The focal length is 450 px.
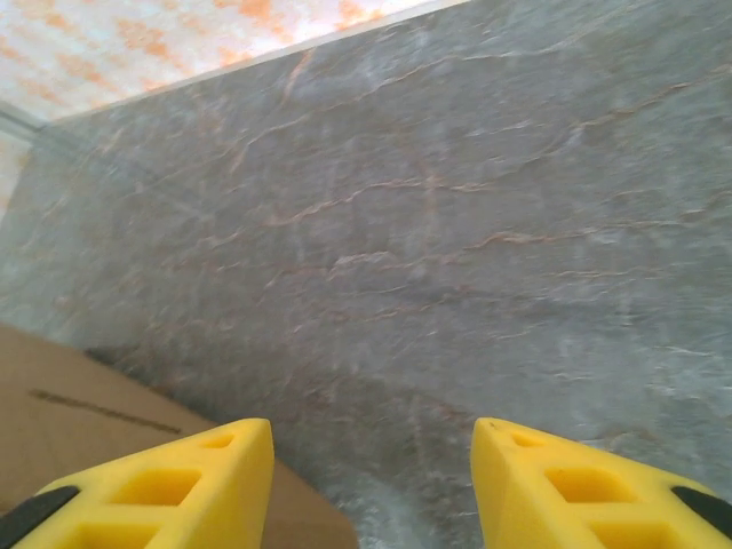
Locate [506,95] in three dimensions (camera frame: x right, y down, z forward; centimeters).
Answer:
(6.4, -8.3, 21.0)

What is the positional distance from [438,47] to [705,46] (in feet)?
0.404

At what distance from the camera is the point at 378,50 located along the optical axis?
0.271m

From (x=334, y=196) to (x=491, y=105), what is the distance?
0.316 feet

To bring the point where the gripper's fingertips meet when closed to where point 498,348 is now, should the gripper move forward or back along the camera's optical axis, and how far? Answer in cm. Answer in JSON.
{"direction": "forward", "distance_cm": 8.6}

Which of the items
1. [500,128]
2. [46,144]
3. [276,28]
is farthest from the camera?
[46,144]

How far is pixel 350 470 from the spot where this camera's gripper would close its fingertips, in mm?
122

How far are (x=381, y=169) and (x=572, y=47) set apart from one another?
0.105 metres

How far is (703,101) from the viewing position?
0.530 ft

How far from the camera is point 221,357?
27.3 cm

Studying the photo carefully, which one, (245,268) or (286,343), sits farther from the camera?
(245,268)

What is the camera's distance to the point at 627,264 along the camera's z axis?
0.528ft

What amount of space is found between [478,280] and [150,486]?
0.149m

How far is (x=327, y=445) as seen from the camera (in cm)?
21.2

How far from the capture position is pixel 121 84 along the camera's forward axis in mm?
494

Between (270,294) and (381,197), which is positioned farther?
(270,294)

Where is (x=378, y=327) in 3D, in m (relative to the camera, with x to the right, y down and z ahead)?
(0.004, 0.027, 0.215)

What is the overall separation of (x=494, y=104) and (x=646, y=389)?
0.139m

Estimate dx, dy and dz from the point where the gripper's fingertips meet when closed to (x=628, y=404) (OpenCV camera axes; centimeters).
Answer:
(8.6, 1.0, 5.6)

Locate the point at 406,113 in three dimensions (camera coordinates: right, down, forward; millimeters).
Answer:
(20, -85, 243)

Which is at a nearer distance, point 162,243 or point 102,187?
point 162,243

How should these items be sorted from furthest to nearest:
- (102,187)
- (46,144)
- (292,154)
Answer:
(46,144)
(102,187)
(292,154)

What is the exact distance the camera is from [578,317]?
0.542 feet

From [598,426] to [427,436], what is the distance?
6.6 centimetres

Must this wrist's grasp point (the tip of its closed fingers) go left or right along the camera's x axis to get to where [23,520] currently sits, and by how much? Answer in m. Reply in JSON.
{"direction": "left", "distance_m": 0.045}

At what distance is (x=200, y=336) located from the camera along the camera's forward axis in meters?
0.291

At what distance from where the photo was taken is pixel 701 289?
0.480ft
